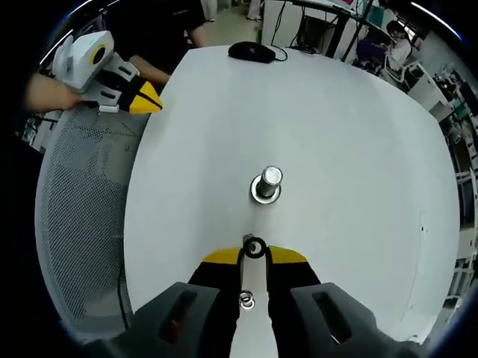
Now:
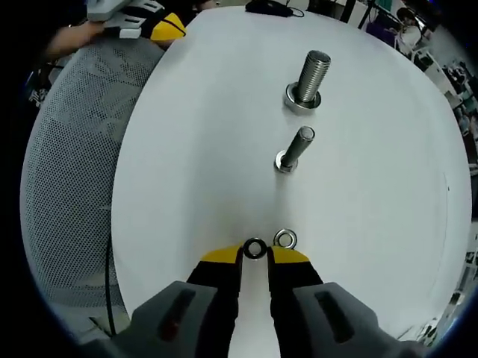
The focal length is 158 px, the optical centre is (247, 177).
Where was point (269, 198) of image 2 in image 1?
hidden
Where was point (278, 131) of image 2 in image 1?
[241, 221]
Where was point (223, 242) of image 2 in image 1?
hidden
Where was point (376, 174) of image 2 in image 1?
[328, 247]
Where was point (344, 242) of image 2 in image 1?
hidden
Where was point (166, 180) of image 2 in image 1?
[162, 252]
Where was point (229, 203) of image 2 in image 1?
hidden
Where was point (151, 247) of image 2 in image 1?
[156, 293]
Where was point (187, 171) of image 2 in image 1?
[177, 248]
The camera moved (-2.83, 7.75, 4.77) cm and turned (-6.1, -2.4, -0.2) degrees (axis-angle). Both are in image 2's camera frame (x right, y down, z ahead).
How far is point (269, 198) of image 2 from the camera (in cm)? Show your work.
Same point in image 1: hidden, so can't triangulate
Depth by eye: about 13.1 cm
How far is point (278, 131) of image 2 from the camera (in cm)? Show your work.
Same point in image 1: (241, 221)
Lens distortion: small
Without the rotation = (241, 221) rotated by (6.1, 2.4, 0.2) degrees = (248, 203)
Shift in y = 203 - 131 = 72 px
Pixels from centre = 203 - 177 = 26 px
Depth = (focal length * move down - pixels from centre * move ahead) / shift = (158 * 7.75 - 26 * 4.77) / 72 = (1224.5 - 124.02) / 72 = 1100.48 / 72 = 15.3 cm
